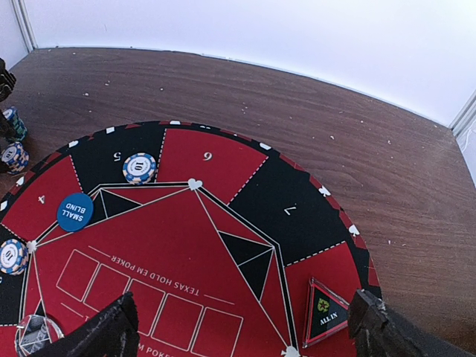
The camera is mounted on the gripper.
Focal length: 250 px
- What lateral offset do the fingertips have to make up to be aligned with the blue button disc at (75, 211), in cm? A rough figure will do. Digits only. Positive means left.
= 19
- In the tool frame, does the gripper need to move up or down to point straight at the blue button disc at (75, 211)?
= down
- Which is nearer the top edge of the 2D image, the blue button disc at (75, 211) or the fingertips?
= The blue button disc at (75, 211)
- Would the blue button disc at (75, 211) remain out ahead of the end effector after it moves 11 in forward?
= No
